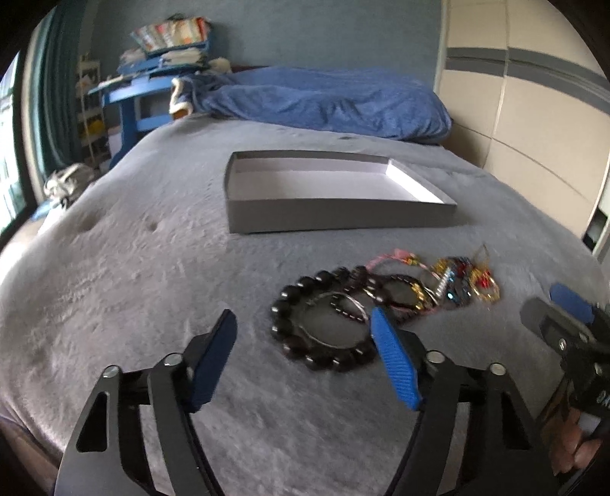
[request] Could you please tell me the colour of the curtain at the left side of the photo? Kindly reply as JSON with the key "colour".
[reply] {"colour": "teal"}
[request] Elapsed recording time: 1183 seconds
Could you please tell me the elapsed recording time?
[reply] 1183 seconds
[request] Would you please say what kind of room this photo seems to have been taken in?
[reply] It appears to have been taken in a bedroom.
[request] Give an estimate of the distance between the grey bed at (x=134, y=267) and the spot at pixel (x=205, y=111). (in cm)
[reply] 98.3 cm
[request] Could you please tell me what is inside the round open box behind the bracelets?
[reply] The open box is actually rectangular rather than round, and it looks empty.
